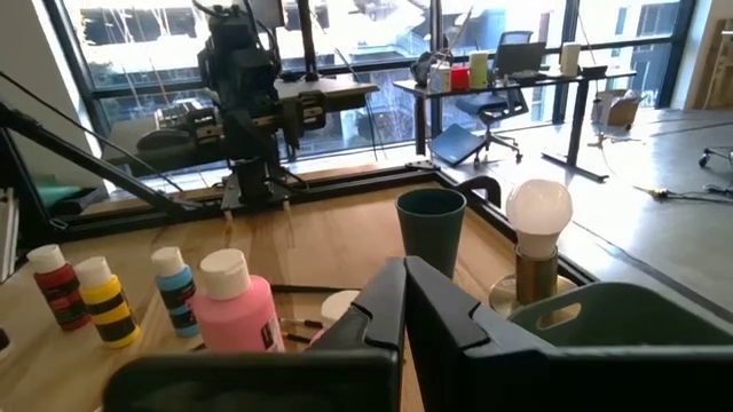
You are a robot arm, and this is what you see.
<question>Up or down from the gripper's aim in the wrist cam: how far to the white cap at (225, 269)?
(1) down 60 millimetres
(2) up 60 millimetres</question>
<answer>(1)</answer>
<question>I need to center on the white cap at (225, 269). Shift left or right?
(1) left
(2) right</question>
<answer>(1)</answer>
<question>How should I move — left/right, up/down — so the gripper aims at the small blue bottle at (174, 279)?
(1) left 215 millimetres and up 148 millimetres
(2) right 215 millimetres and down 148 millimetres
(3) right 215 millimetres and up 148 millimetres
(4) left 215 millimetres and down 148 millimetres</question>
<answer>(4)</answer>
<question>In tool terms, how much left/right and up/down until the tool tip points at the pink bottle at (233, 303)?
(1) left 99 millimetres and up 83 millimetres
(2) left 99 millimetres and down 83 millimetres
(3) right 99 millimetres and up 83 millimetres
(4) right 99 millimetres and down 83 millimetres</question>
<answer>(2)</answer>
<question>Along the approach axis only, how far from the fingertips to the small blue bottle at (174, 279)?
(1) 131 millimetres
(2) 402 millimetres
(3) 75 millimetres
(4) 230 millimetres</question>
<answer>(4)</answer>
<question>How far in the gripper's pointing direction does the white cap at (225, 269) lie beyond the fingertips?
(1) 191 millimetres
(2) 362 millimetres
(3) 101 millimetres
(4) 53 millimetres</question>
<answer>(3)</answer>
